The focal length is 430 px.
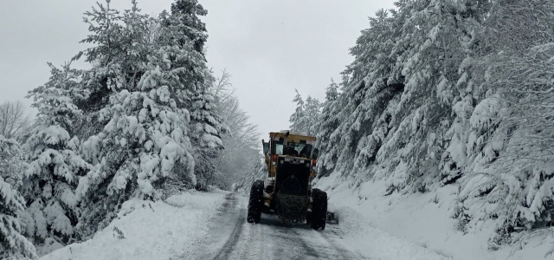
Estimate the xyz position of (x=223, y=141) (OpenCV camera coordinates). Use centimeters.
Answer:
(-505, 111, 4038)

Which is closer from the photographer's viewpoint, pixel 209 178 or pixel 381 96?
pixel 381 96

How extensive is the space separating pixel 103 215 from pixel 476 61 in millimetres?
12224

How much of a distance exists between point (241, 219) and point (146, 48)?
9.85 metres

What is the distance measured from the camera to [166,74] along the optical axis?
16984 mm

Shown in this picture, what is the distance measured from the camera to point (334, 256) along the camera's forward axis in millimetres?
8922

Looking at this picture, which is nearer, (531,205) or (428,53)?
(531,205)

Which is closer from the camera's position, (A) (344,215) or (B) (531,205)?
(B) (531,205)

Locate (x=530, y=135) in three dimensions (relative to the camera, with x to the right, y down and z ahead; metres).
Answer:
(4.37, 0.10, 7.35)

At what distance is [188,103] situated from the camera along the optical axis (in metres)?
24.9

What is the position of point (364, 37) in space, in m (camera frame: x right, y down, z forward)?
(5.35, -5.61, 25.89)

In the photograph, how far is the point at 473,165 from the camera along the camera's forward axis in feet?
35.1

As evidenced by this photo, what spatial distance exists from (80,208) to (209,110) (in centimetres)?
1153

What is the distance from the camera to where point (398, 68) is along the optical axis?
20109 millimetres

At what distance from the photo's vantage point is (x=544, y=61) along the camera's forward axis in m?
7.30

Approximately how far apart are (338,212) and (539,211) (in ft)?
30.7

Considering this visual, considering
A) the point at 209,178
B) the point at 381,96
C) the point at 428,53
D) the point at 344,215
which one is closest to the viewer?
the point at 428,53

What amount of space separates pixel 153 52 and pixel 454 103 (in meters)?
12.4

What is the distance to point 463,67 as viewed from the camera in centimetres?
1208

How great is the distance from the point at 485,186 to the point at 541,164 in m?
1.12

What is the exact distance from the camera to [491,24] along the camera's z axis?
1094cm

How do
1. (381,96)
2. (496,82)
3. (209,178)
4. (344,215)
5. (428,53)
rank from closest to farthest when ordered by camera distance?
(496,82) → (428,53) → (344,215) → (381,96) → (209,178)

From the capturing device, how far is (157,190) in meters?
13.8
